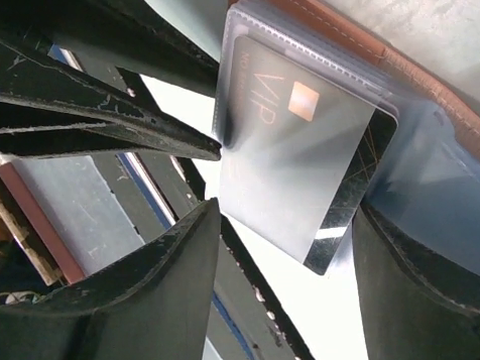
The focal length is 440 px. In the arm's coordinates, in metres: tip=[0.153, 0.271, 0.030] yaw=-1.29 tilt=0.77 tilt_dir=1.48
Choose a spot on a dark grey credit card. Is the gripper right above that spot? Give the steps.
Dark grey credit card: pixel (308, 136)
Going straight down, the gripper lands at: (294, 200)
Error right in the picture ~ 0.005 m
Error up in the picture ~ 0.029 m
Picture right, in the arm's axes = (cos(yaw), sin(yaw)) = (cos(-1.29), sin(-1.29)) = (0.277, -0.961)
Picture up, in the arm's axes = (-sin(yaw), cos(yaw)) = (0.961, 0.277)
Move = error right * picture right + error up * picture up = 0.005 * (0.277, -0.961) + 0.029 * (0.961, 0.277) = (0.029, 0.003) m
New position = tip + move = (0.153, 0.271) + (0.029, 0.003) = (0.182, 0.274) m
Length of the move = sqrt(0.029**2 + 0.003**2) = 0.029 m
Lined up (within 0.02 m)? 0.029 >= 0.02, so no
